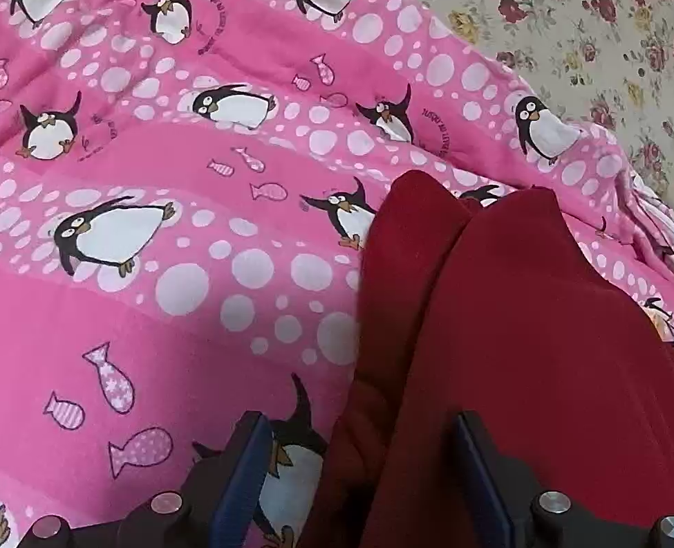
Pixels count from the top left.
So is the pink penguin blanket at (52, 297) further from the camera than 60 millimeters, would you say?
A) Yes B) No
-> A
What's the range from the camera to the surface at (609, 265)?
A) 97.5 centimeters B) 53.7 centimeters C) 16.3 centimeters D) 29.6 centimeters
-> D
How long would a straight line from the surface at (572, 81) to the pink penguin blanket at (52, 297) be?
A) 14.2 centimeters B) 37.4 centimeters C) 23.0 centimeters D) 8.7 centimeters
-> B
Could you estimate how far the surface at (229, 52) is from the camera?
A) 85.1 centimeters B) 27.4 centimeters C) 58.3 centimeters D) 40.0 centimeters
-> B
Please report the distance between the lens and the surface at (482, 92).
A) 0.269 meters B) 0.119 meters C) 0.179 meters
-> A
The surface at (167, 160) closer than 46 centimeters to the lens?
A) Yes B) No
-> A
